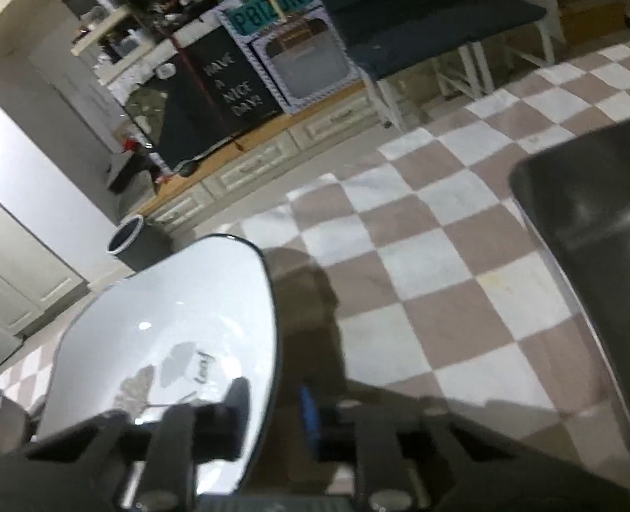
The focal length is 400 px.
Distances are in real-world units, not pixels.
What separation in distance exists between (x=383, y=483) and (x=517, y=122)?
298 mm

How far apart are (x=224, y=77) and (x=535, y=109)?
1563mm

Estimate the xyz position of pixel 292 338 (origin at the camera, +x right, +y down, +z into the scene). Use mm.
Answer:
(-13, 49, 234)

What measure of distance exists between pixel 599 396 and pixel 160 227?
1.972 m

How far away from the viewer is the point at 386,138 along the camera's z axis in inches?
66.16

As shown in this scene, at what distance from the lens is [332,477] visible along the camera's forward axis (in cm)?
15.6

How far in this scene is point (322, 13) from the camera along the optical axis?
4.629 feet

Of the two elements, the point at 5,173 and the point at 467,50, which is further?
the point at 5,173

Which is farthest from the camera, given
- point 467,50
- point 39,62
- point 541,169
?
point 39,62

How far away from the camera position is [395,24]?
141.2cm

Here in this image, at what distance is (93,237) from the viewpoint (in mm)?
1826

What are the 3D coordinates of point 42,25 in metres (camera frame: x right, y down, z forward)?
(-1.360, -1.268, 1.439)

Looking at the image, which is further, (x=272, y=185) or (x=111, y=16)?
(x=272, y=185)

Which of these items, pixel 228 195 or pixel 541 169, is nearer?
pixel 541 169

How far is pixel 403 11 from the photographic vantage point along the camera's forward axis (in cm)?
137.6

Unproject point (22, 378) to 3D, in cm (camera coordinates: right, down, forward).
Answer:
(-35.7, 14.3, 37.1)

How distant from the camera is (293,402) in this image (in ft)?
0.631

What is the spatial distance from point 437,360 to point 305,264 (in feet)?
0.385

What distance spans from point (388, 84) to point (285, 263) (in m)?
1.243

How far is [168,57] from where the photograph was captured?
1.471m

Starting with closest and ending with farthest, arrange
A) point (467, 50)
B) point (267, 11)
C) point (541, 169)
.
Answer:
point (541, 169), point (467, 50), point (267, 11)

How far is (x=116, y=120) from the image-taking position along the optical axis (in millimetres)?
1917

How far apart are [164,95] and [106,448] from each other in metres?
1.806
